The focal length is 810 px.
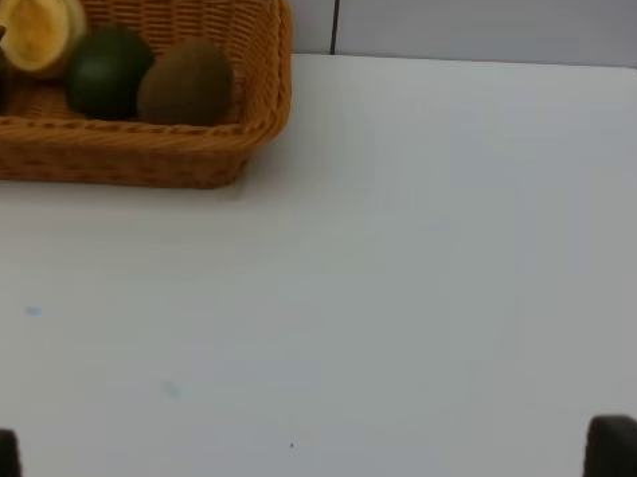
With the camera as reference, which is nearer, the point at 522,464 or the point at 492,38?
the point at 522,464

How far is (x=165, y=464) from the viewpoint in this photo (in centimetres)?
40.5

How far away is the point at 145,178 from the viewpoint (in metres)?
0.533

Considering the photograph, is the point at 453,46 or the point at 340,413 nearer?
the point at 340,413

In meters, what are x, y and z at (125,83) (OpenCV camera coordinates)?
(-0.131, -0.105, 0.548)

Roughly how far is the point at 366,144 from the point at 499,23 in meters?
0.156

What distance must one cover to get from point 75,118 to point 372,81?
230 millimetres

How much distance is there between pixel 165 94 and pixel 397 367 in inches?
8.99

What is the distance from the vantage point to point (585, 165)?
1.927 ft

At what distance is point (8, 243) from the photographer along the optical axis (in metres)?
0.502

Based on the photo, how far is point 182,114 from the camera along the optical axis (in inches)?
20.78

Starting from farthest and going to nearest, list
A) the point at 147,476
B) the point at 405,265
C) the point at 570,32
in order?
the point at 570,32, the point at 405,265, the point at 147,476

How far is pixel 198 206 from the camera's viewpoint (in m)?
0.536

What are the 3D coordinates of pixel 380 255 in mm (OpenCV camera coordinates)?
(40, 11, 515)

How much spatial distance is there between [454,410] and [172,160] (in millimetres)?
229

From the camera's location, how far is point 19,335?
45.4 cm

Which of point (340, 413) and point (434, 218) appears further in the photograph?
point (434, 218)

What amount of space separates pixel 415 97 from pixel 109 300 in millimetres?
293

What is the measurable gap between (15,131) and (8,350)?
12.9cm

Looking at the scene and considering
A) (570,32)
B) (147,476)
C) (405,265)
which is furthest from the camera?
(570,32)

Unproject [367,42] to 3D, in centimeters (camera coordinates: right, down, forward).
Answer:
(3.9, -15.7, 66.0)

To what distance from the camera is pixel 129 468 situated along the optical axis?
1.320 feet

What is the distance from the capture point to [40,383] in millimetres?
433
